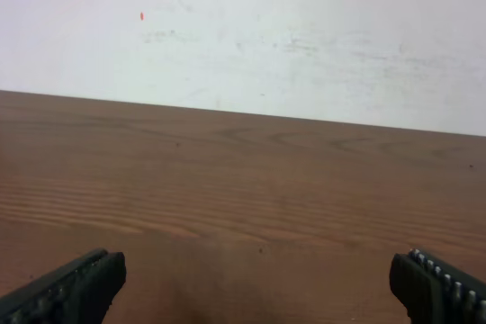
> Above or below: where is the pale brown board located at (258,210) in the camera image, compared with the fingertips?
In the camera image, the pale brown board located at (258,210) is above the fingertips.
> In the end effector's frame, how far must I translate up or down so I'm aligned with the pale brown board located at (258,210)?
Move the gripper 14.0 centimetres down.
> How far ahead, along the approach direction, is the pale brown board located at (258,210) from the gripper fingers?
Still 23.0 centimetres.
